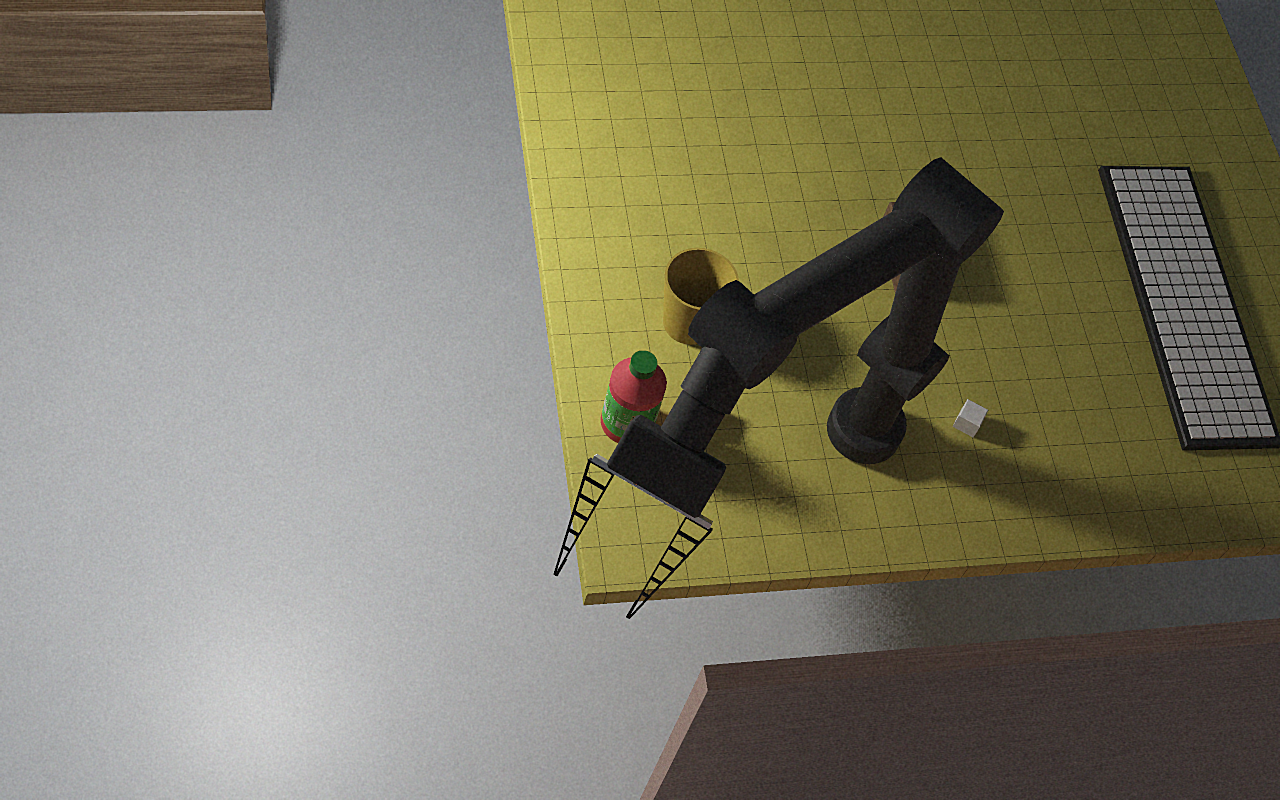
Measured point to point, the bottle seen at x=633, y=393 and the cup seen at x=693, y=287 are 23 centimetres apart.
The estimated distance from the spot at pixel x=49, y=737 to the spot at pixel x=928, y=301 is 143 centimetres.
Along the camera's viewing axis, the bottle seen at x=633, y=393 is 186 centimetres out.
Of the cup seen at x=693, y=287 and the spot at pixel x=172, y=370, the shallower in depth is the cup seen at x=693, y=287.
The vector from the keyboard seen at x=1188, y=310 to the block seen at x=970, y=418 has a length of 37 centimetres.
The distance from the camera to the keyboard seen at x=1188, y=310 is 214 centimetres.
